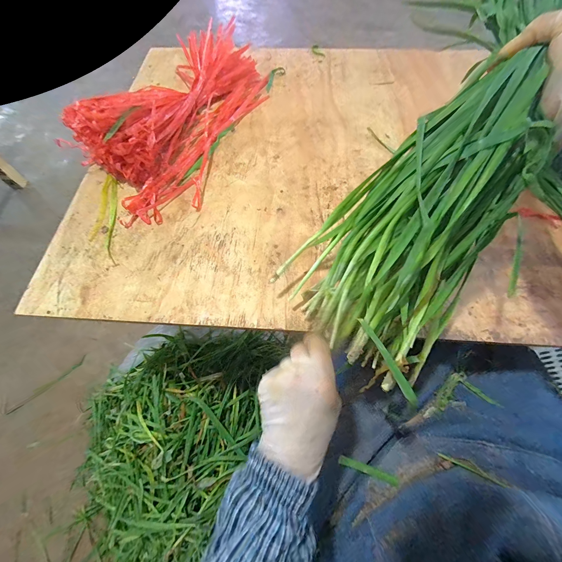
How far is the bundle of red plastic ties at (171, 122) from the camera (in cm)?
41.5
